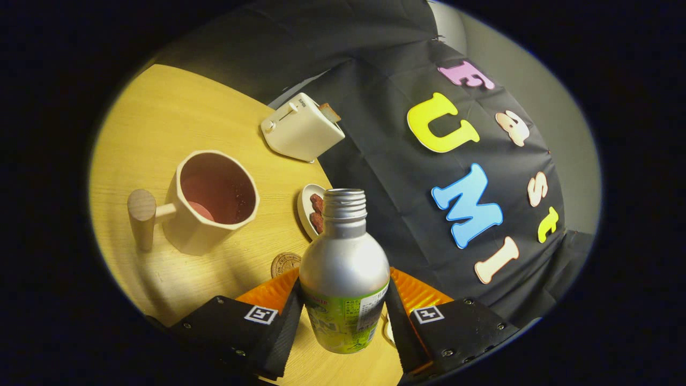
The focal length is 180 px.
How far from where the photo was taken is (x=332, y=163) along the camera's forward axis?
2.565 feet

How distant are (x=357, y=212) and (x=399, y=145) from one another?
715mm

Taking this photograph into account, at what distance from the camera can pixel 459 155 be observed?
0.66 meters

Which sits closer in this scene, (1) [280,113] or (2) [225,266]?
(2) [225,266]

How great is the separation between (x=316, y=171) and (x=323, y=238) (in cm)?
47.5

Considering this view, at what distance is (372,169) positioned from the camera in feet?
2.45

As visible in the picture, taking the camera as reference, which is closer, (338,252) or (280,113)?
(338,252)

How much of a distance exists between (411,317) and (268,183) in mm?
322

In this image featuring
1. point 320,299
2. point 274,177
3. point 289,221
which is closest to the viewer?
point 320,299

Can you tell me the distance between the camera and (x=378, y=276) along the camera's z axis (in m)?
0.10

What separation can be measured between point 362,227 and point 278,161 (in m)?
0.36

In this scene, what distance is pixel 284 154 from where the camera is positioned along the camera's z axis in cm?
42.0

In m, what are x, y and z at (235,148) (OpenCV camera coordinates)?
(-0.215, -0.112, 0.273)

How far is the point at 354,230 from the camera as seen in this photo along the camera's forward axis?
10.3cm

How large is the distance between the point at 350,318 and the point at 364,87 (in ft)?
3.32

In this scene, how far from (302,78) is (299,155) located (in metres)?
0.73

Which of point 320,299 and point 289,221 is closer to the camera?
point 320,299

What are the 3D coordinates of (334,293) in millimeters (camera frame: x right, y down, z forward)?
(-8, 63, 90)

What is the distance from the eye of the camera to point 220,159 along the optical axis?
12.2 cm

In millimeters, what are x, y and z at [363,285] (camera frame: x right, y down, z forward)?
(9, 57, 92)

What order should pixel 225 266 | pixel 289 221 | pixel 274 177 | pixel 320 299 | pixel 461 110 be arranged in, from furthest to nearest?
pixel 461 110 > pixel 274 177 > pixel 289 221 > pixel 225 266 > pixel 320 299

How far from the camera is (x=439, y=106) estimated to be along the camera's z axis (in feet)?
2.20

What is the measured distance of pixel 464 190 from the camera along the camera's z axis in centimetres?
66.1
